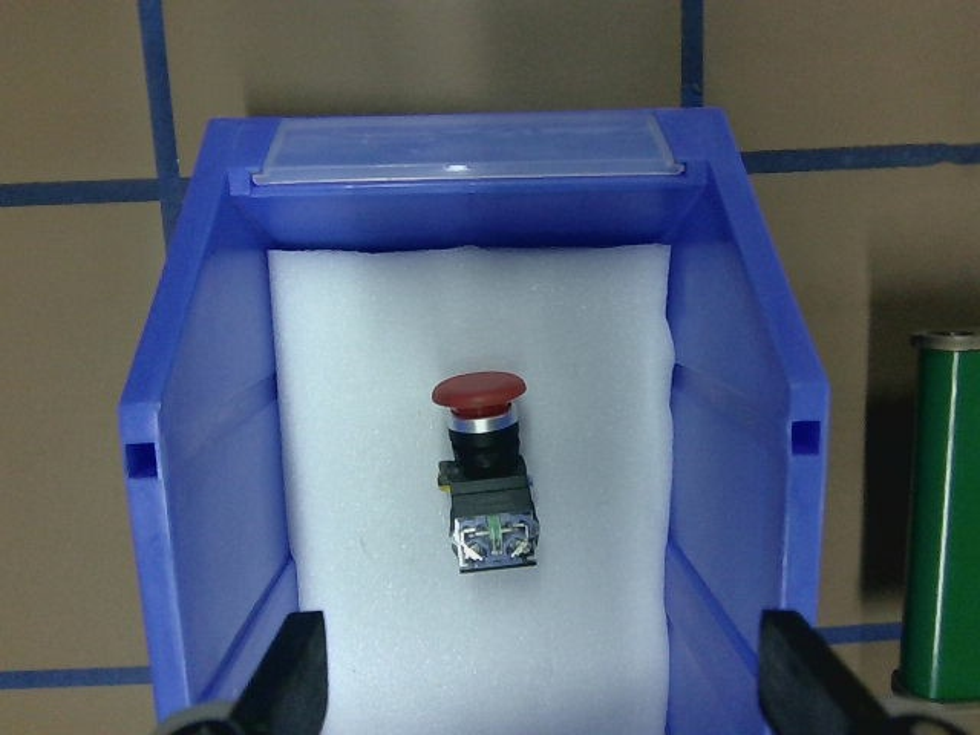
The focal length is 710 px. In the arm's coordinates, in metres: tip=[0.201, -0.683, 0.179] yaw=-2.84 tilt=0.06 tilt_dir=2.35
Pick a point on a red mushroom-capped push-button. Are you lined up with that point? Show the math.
Red mushroom-capped push-button: at (475, 394)
Spot straight below the gripper: (516, 462)
Error right in the picture ~ -0.016 m
Error up in the picture ~ 0.029 m
Picture right, in the arm's axes = (cos(yaw), sin(yaw)) = (cos(-2.84), sin(-2.84)) = (-0.955, -0.297)
Picture up, in the arm's axes = (-sin(yaw), cos(yaw)) = (0.297, -0.955)
Move = error right * picture right + error up * picture up = -0.016 * (-0.955, -0.297) + 0.029 * (0.297, -0.955) = (0.024, -0.023) m
New position = tip + move = (0.201, -0.683) + (0.024, -0.023) = (0.225, -0.706) m
Length of the move = sqrt(0.024**2 + (-0.023)**2) = 0.033 m
Lined up (within 0.02 m)? 0.033 >= 0.02, so no
